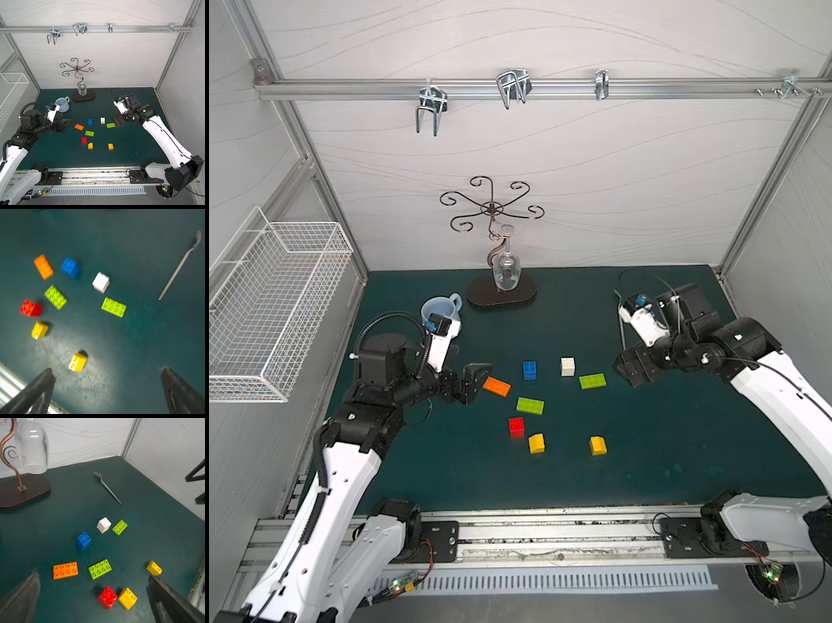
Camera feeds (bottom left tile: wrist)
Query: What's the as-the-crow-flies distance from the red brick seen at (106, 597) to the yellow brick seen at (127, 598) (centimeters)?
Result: Around 6.1 cm, point to point.
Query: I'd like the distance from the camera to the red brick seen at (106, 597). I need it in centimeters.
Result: Roughly 27.3 cm from the viewpoint.
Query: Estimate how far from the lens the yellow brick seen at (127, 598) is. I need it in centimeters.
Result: It's roughly 29.8 cm from the lens.
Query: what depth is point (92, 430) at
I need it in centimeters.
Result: Roughly 57.0 cm from the viewpoint.
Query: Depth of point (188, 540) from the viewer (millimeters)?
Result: I'd say 526 mm.
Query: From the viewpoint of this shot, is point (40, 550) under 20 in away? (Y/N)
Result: Y
